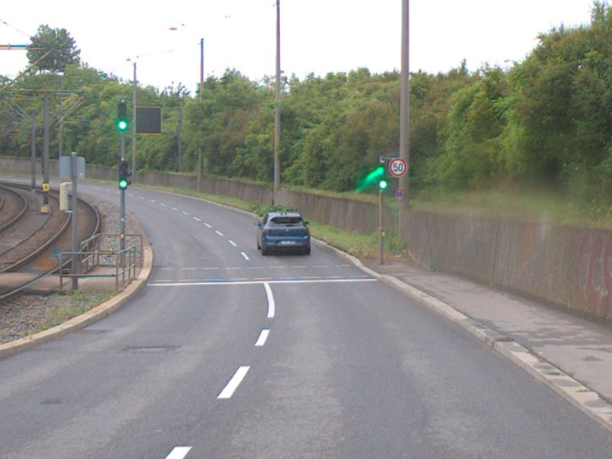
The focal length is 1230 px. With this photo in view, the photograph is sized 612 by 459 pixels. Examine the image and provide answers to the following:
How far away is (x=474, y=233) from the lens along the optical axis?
32.0 metres

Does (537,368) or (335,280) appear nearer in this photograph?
(537,368)

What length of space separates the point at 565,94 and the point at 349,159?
29.0m

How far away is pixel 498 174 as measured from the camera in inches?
1466

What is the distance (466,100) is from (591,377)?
98.8 ft

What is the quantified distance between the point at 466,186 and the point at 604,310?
2121cm

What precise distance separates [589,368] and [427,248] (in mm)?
26044

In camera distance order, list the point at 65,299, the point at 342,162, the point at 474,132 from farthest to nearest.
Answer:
the point at 342,162 > the point at 474,132 > the point at 65,299

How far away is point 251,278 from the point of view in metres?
34.5

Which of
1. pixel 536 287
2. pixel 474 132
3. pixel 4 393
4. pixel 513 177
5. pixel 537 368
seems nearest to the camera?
pixel 4 393

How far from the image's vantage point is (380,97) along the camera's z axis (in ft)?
195

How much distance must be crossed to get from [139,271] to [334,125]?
76.9 ft

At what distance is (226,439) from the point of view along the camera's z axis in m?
9.39

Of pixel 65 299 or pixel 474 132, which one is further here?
pixel 474 132

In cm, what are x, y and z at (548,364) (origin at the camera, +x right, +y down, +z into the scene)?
(268, 142, 1347)

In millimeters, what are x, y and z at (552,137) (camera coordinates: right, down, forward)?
(5985, -2120, 29506)

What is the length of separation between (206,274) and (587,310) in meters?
17.7

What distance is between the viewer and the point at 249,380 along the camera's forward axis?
1342 centimetres

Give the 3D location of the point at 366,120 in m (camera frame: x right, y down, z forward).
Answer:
(2.57, -4.38, 51.64)

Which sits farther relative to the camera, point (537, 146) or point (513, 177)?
point (513, 177)

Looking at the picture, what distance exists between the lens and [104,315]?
24.4 meters

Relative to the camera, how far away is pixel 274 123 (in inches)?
2973

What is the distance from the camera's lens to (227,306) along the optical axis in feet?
86.1
